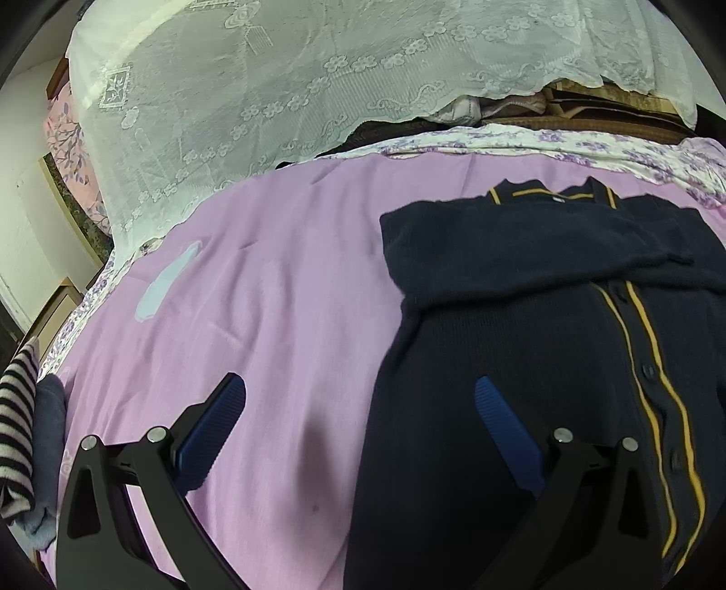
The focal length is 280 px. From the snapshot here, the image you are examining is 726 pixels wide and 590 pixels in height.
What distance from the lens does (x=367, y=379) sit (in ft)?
0.528

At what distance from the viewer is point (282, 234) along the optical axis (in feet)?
1.066

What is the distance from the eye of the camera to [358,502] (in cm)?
10.5

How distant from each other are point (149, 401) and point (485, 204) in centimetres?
35.9

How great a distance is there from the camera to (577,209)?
0.199 m

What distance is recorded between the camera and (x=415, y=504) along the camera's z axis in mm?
97

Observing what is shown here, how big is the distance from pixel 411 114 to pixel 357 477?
62.2cm

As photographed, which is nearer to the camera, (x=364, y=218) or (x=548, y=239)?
(x=548, y=239)

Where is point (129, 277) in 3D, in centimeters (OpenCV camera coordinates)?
(-53.5, -5.0, 48.7)

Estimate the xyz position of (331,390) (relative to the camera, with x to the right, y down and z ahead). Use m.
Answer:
(-0.017, 0.056, 0.164)

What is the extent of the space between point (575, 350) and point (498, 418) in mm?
78

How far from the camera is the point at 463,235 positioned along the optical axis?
0.219m

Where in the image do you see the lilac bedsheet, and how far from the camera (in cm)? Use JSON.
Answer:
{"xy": [272, 295], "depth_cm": 24.5}

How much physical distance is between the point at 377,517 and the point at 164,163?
890mm

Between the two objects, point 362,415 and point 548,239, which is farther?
point 548,239

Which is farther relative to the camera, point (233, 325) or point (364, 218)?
point (364, 218)

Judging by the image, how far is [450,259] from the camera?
0.665 feet

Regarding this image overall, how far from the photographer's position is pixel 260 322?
22.3 cm
